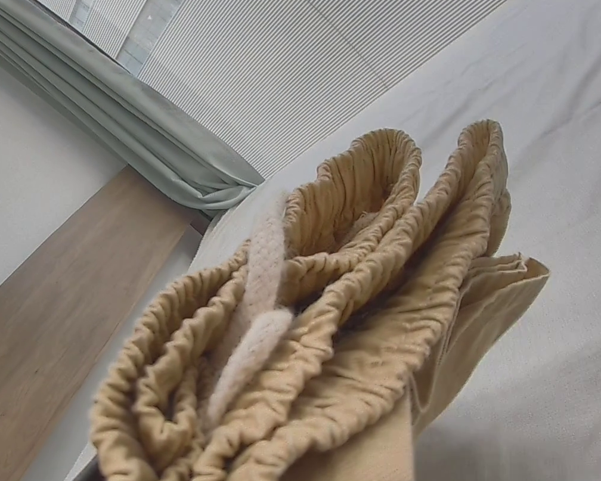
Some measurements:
> What depth does the camera see the spot at pixel (124, 46) at, in mm?
1061
> Need depth of the spot at pixel (20, 369) from the camera. [mm]
570
> Find the depth of the spot at pixel (275, 81). [mm]
1133
